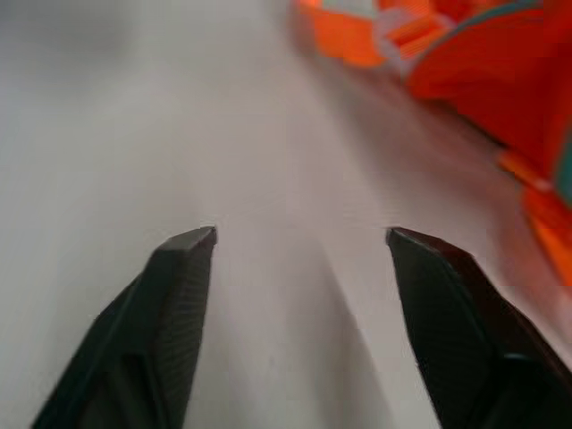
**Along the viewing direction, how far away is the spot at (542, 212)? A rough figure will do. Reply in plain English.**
Its depth is about 157 mm.

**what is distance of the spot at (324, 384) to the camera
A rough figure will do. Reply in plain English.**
About 116 mm from the camera.

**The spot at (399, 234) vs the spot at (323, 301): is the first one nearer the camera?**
yes

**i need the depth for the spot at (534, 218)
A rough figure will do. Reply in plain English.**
Maybe 159 mm.

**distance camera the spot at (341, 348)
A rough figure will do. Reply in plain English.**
123 mm from the camera.

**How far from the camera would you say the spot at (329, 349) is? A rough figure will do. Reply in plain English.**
Approximately 123 mm.

